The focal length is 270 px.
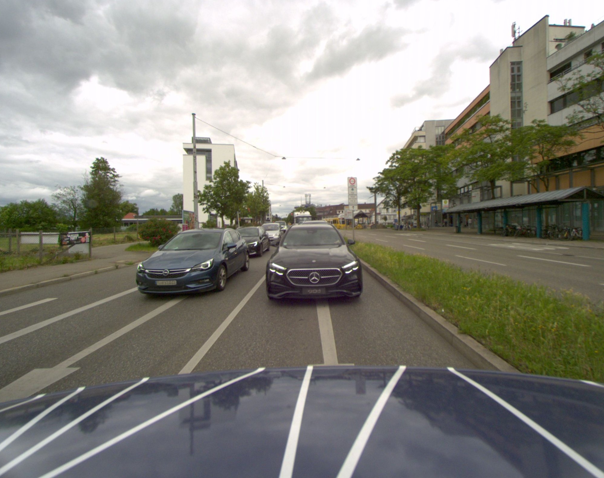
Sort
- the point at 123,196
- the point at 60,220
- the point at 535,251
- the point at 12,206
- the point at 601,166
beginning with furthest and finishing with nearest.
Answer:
1. the point at 123,196
2. the point at 60,220
3. the point at 12,206
4. the point at 601,166
5. the point at 535,251

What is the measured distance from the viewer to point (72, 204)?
47.2 meters

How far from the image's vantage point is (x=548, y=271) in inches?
368

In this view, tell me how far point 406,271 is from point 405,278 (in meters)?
0.49

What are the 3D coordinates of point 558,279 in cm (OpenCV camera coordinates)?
(766, 121, 793)

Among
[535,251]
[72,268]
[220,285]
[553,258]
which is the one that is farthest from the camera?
[535,251]

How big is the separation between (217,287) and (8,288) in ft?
20.2

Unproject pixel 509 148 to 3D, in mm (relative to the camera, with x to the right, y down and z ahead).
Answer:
(22102, -9543, 27936)

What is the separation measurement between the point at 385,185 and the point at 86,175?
174 feet

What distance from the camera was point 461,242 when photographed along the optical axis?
2236cm

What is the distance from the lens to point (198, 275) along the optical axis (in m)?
5.69

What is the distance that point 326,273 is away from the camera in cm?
495

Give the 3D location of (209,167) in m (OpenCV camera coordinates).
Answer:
(-25.88, -20.46, 78.09)

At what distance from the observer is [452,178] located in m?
32.3

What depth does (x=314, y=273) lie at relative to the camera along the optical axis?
4.80 m

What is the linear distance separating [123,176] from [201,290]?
65666mm

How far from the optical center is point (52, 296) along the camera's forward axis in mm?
7230

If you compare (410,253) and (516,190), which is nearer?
(410,253)

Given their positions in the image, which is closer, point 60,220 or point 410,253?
point 410,253

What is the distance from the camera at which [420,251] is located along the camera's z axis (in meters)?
15.4

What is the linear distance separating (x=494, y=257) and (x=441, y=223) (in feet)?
150

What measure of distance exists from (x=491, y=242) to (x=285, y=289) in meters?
22.5

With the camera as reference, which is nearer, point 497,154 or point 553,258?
point 553,258
